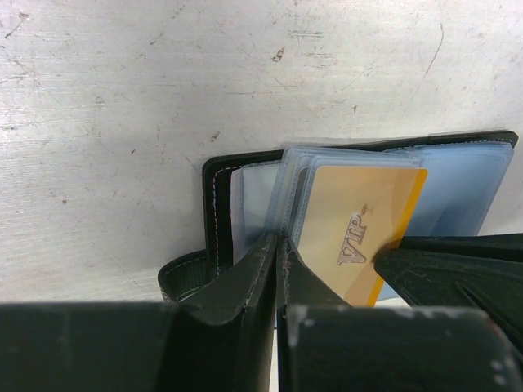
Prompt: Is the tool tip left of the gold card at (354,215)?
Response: yes

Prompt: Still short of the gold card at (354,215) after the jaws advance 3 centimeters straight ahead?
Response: no

